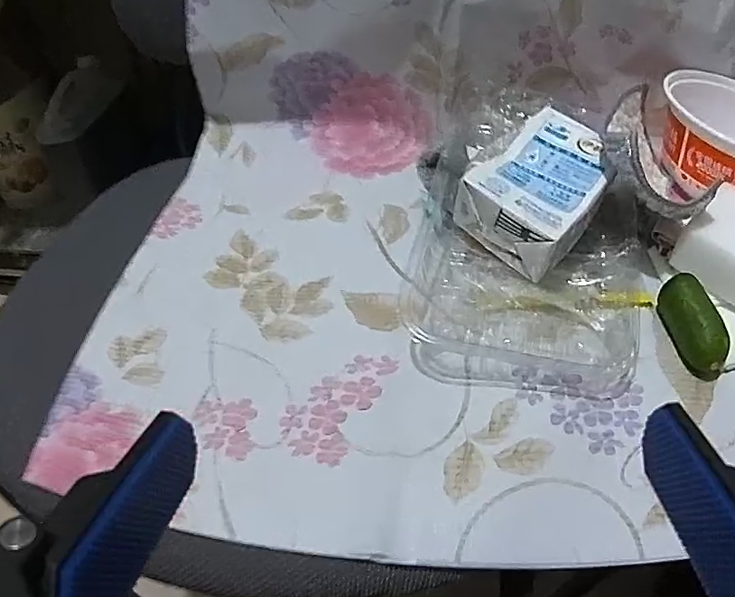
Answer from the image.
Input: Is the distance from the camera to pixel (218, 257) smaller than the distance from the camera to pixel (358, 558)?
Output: No.
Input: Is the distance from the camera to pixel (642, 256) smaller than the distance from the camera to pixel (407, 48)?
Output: Yes.
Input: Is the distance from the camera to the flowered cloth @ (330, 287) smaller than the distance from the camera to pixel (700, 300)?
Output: No.
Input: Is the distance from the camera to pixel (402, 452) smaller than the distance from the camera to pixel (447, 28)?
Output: Yes.
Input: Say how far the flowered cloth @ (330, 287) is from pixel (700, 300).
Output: 22.8cm.
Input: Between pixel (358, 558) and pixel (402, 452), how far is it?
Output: 5.9cm.
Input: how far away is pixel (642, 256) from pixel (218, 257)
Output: 29.1cm.
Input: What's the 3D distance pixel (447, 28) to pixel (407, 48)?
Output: 3.7cm.
